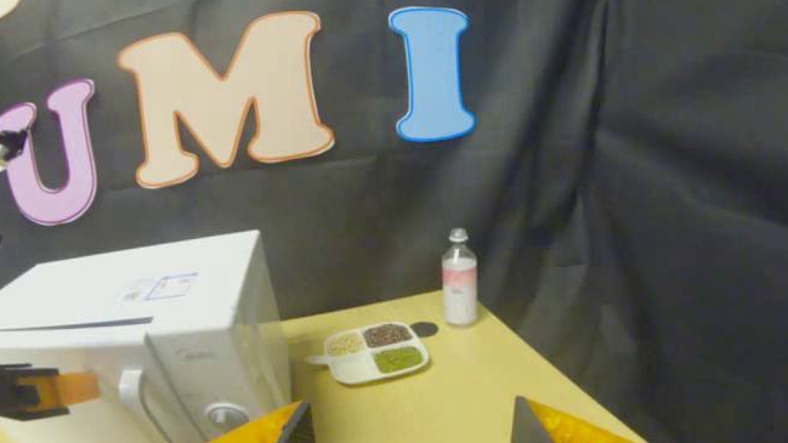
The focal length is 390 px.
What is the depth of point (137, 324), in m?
0.273
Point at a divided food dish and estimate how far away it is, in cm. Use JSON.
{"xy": [377, 351], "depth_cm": 59.9}
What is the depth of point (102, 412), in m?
0.265
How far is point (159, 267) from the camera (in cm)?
40.9
